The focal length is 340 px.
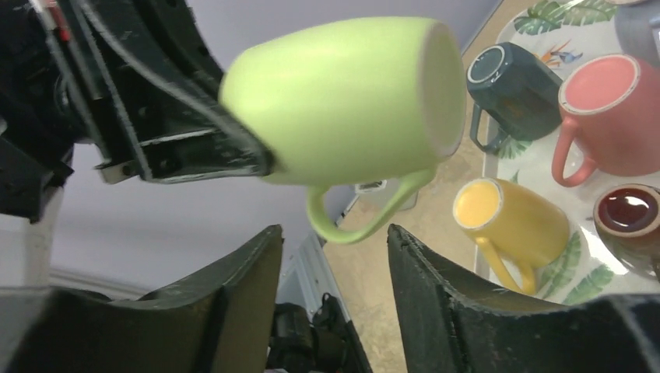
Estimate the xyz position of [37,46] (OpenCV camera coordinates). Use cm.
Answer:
(-18.1, -8.8, 20.2)

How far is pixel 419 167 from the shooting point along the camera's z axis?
0.497 ft

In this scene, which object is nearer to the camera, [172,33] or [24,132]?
[172,33]

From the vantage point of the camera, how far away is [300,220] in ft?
2.494

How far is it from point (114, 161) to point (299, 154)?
11.0 cm

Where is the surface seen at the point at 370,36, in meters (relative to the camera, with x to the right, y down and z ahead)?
(0.014, -0.063, 0.136)

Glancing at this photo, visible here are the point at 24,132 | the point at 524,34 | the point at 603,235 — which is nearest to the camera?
the point at 24,132

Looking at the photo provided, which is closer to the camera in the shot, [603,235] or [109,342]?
[109,342]

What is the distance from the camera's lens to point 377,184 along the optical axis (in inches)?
21.59

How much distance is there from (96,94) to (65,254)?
643 mm

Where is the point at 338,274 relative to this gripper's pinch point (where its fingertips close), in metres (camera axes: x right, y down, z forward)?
(0.006, 0.135, 0.503)

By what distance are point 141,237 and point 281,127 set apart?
646 mm

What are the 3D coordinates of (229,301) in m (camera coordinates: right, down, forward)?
(-0.024, 0.025, 0.077)

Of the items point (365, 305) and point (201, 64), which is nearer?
point (201, 64)

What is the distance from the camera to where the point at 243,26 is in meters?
0.537

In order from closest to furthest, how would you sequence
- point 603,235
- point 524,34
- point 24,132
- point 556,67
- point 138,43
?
point 138,43 → point 24,132 → point 603,235 → point 556,67 → point 524,34

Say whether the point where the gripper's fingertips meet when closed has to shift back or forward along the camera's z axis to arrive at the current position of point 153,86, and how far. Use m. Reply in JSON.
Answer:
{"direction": "forward", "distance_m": 0.029}

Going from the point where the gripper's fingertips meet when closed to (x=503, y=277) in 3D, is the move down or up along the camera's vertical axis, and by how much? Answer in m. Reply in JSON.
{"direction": "down", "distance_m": 0.059}

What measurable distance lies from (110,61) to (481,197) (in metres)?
0.311

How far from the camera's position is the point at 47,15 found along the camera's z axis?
0.522ft

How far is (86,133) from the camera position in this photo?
22.2cm

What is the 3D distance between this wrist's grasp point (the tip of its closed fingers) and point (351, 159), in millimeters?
41

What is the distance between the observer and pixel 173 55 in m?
0.177

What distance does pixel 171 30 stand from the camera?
179mm

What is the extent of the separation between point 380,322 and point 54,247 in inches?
24.51

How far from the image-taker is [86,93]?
174mm

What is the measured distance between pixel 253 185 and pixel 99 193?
273 millimetres
